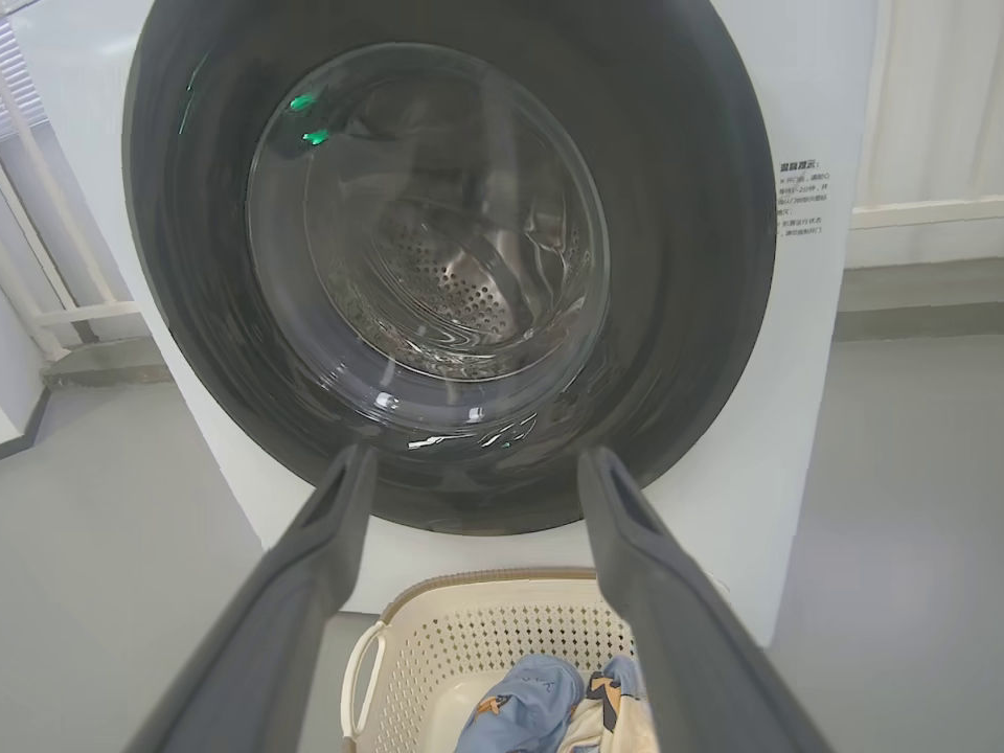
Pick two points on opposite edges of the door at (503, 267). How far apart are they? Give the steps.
Actual size ≈ 45.9 cm
Opposite edges: (143, 267), (772, 267)
Size in the image = 772 − 143 = 629 px
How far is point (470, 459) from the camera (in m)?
0.44
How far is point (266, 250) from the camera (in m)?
0.43
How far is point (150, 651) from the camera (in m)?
0.68
